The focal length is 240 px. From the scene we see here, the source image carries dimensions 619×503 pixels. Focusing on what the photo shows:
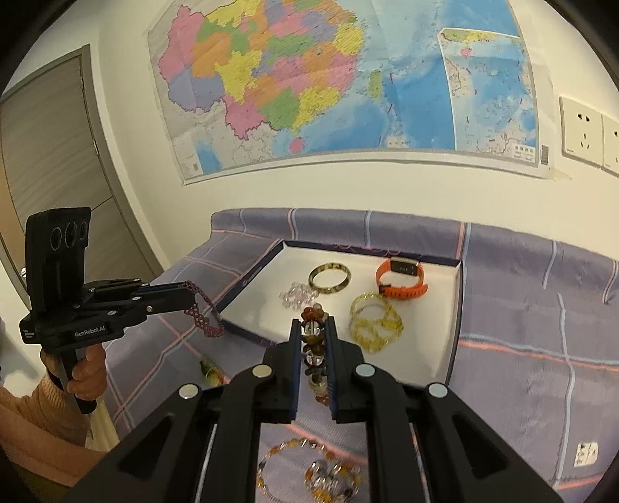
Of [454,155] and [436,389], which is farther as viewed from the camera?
[454,155]

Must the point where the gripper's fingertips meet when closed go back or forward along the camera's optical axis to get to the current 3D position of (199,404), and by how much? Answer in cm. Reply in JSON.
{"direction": "back", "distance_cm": 6.8}

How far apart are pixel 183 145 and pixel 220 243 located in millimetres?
367

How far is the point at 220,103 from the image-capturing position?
420 mm

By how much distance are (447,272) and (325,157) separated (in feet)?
0.917

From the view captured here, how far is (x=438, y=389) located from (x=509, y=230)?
35.0 centimetres

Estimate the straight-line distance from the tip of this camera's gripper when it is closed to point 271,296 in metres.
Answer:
0.231

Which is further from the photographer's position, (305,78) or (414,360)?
(305,78)

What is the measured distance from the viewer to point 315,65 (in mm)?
279

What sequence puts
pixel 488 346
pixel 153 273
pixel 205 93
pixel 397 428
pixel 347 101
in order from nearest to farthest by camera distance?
pixel 397 428 → pixel 488 346 → pixel 347 101 → pixel 205 93 → pixel 153 273

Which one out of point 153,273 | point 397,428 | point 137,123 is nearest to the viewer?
point 397,428

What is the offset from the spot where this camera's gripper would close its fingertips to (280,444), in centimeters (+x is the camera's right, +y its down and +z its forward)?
(-3.0, 13.1, 4.9)

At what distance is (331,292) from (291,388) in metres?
0.255

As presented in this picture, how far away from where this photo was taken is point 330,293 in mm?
328

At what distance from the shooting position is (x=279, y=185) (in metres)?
0.495

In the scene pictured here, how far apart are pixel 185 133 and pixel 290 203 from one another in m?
0.416

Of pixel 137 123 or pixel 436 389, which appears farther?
pixel 137 123

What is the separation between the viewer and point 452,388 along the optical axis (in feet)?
0.587

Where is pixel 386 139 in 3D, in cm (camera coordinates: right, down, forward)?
(11.6, -19.8, 31.3)

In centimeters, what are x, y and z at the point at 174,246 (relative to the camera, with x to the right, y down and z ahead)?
(-73.9, -11.8, 113.0)

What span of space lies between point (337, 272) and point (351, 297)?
6.0 cm

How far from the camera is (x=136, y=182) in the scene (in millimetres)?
1001

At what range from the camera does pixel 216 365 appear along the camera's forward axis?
0.884 feet

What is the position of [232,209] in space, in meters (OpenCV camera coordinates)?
(-0.217, -0.160, 0.616)

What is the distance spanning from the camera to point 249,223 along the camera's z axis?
22.88 inches

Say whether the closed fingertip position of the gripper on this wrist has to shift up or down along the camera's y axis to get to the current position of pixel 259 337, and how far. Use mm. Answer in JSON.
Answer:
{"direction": "down", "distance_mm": 44}

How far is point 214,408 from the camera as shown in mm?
66
